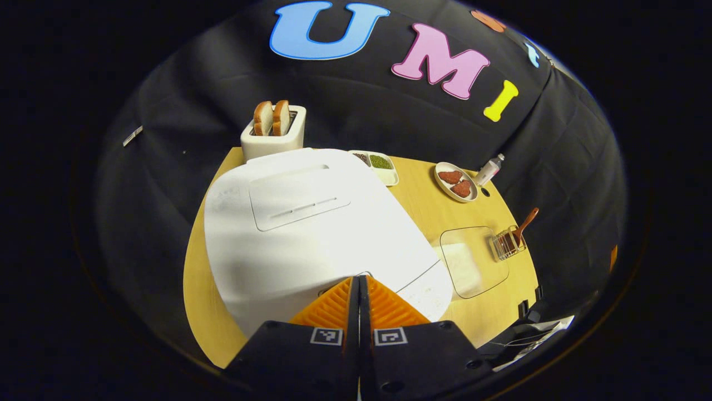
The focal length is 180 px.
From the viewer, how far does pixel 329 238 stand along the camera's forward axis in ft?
0.553

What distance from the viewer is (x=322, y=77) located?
0.385 meters

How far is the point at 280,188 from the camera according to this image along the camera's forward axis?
195mm

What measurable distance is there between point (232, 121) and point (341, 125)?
38.2cm

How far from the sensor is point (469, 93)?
43.9 centimetres

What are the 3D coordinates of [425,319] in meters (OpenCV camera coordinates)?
(0.038, 0.074, 0.075)

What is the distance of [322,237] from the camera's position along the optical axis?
16.8cm

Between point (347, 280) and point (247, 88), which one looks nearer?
point (347, 280)

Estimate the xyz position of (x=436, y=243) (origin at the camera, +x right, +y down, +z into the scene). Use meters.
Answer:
(0.209, 0.117, 0.428)

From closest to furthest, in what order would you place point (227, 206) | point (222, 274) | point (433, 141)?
point (222, 274), point (227, 206), point (433, 141)

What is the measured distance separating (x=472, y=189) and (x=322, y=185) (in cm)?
65.9

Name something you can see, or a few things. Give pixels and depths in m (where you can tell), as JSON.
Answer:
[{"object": "rice cooker", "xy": [300, 223], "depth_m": 0.173}, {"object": "divided dish", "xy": [381, 166], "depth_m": 0.553}, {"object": "holder", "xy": [506, 244], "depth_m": 0.400}, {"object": "plate", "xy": [456, 181], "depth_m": 0.619}, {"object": "toaster", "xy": [272, 131]}, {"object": "clear container", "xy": [473, 262]}]

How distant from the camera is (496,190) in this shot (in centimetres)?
72.1

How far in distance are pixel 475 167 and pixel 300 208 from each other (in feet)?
2.776

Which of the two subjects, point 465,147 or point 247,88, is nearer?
point 247,88

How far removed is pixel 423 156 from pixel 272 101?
2.029 ft

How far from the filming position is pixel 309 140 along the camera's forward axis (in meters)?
0.585

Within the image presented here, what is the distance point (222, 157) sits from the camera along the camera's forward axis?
0.528 metres
